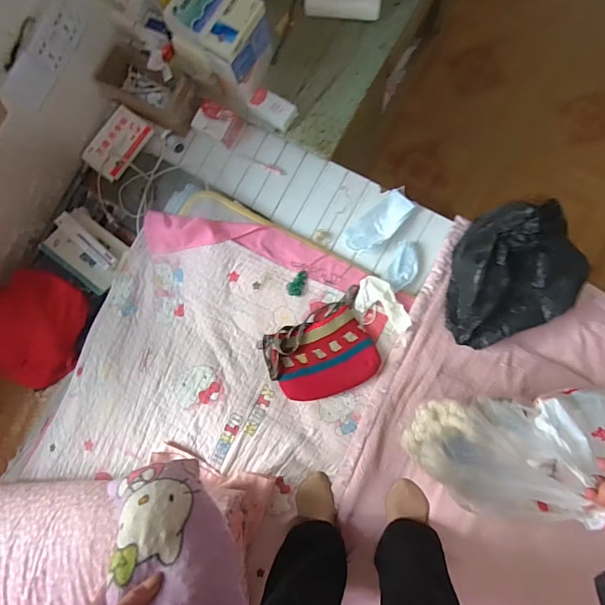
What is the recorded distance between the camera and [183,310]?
0.946 metres

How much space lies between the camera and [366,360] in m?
0.866

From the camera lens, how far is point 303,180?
966mm

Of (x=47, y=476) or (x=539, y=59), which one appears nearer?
(x=47, y=476)

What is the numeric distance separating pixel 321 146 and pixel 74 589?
3.306 feet

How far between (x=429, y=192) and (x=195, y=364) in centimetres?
113.7

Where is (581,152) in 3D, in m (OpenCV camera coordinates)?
(1.118, -0.601, 1.586)

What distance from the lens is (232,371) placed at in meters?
0.925

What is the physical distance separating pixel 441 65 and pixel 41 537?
201.3cm

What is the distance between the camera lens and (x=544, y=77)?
1.638 meters

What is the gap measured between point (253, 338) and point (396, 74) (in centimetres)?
126.8

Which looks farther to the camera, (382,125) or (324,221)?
(382,125)

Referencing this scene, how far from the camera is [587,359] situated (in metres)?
0.841

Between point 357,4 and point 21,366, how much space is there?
3.878 ft

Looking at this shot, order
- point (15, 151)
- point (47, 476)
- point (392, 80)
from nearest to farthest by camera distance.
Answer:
point (15, 151) → point (47, 476) → point (392, 80)

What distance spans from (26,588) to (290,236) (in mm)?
847

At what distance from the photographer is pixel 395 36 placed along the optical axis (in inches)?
37.04

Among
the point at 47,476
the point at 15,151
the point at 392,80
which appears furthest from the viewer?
the point at 392,80

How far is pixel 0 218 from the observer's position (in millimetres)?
913

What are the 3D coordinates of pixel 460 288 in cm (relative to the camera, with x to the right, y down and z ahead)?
(33.7, -2.9, 84.6)

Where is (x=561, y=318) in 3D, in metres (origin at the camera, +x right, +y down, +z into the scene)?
(0.557, 0.035, 0.850)

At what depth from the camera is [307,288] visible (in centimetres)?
92.4

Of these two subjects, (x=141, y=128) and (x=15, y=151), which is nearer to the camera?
(x=15, y=151)
